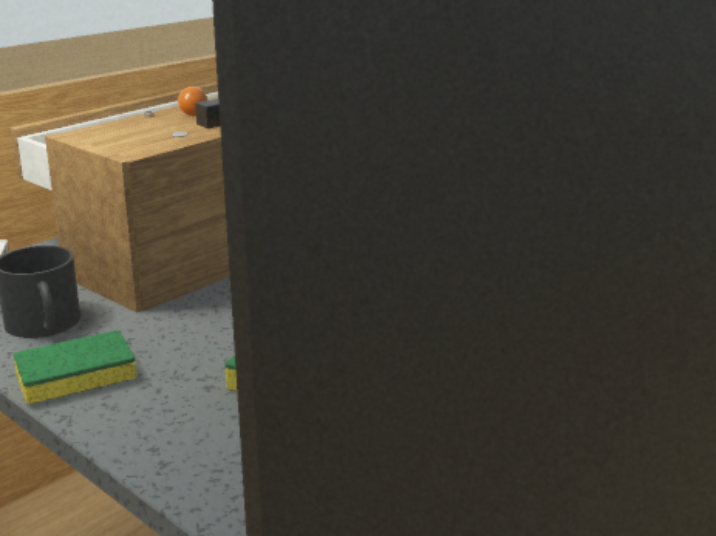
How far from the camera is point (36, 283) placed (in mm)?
1184

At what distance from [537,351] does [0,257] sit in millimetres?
655

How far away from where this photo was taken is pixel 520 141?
861 mm

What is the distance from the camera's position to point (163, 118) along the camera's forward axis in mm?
1363

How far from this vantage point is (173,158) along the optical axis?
123.4 centimetres

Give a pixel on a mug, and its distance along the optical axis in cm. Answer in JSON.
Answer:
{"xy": [37, 294], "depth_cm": 118.9}

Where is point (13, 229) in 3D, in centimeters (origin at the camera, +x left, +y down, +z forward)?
(60.2, -7.0, 180.1)

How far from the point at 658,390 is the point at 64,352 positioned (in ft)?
2.295

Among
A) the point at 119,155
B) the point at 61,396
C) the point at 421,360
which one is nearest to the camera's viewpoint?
the point at 421,360

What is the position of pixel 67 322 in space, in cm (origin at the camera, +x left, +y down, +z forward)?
(34.4, 6.3, 122.4)

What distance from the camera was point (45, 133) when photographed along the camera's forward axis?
1408 millimetres

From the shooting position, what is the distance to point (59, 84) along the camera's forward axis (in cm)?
178.0

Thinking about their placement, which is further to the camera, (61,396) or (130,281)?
(130,281)

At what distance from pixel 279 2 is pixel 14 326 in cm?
71.6

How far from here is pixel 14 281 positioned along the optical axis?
118.2cm

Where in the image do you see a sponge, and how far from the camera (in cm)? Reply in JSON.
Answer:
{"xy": [75, 366], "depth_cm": 109.2}

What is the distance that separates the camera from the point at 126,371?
43.64 inches

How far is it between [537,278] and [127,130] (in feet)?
2.047
